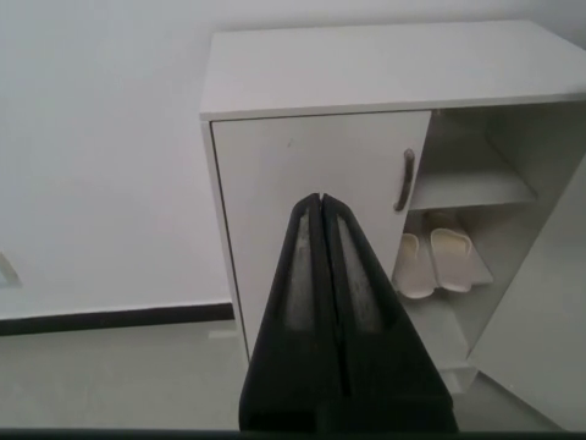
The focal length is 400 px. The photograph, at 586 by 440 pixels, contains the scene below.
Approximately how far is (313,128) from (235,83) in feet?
0.36

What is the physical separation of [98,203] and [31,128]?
0.637ft

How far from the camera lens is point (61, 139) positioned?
757 mm

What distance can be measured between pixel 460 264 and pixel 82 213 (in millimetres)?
825

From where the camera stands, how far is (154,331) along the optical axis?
113.7 cm

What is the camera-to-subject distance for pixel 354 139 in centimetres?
47.4

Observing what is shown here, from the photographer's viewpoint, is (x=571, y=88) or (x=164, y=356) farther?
(x=164, y=356)

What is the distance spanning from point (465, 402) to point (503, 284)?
0.41 meters

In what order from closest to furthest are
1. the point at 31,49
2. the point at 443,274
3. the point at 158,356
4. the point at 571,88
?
the point at 571,88, the point at 31,49, the point at 443,274, the point at 158,356

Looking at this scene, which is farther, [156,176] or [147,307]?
[147,307]

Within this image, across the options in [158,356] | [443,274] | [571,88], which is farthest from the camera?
[158,356]

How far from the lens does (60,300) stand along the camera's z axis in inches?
41.81

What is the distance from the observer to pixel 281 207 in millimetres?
525

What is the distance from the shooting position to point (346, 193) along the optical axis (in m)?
0.53

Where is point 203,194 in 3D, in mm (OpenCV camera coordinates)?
(-194, -54, 865)

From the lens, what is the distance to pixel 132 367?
106.8cm

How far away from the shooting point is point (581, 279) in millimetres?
643

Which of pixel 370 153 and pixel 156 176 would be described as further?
pixel 156 176

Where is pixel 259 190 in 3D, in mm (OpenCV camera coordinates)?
(-42, -38, 501)

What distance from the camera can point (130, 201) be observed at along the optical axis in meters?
0.86

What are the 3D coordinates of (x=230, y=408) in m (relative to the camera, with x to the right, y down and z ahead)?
(-0.158, 0.473, 0.995)

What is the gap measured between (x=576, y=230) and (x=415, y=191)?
0.804 ft

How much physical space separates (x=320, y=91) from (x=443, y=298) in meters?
0.78
